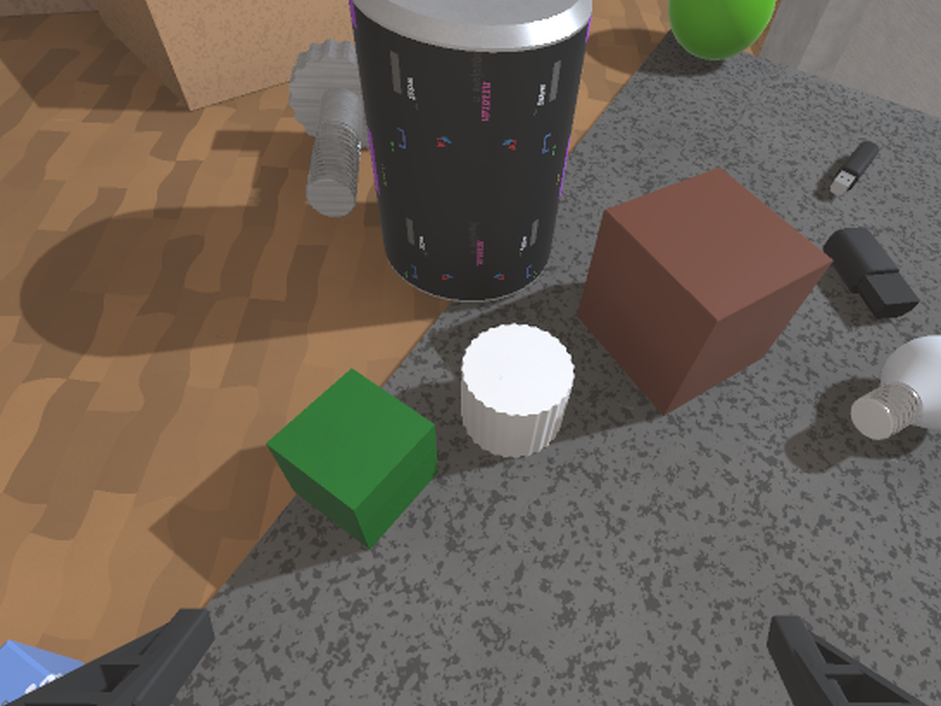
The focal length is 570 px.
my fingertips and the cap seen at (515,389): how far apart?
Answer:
Distance from the claw tips to the cap seen at (515,389) is estimated at 0.087 meters.
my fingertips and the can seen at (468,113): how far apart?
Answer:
Distance from the claw tips to the can seen at (468,113) is estimated at 0.139 meters.
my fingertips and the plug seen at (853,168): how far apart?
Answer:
Distance from the claw tips to the plug seen at (853,168) is estimated at 0.315 meters.
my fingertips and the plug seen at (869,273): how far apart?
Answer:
Distance from the claw tips to the plug seen at (869,273) is estimated at 0.239 meters.
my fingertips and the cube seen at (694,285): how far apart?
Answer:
Distance from the claw tips to the cube seen at (694,285) is estimated at 0.120 meters.
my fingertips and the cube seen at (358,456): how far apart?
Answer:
Distance from the claw tips to the cube seen at (358,456) is estimated at 0.071 meters.
